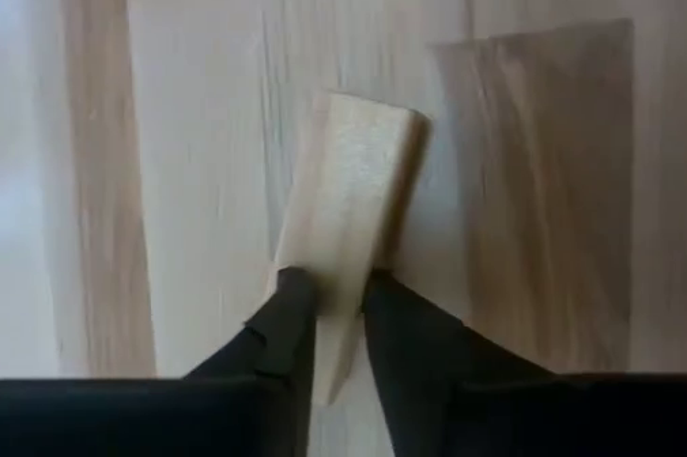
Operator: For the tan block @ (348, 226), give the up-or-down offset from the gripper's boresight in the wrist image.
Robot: 2.0 cm up
